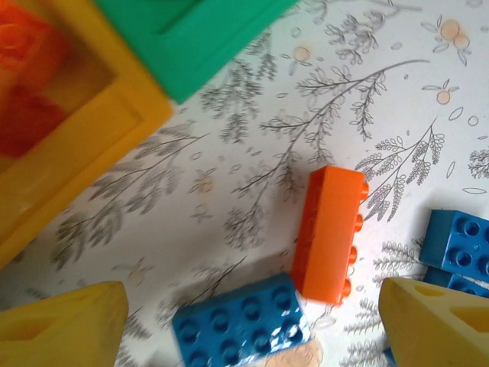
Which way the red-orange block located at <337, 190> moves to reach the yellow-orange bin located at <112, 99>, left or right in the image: left.
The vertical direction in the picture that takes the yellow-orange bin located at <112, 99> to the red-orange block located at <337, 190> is down.
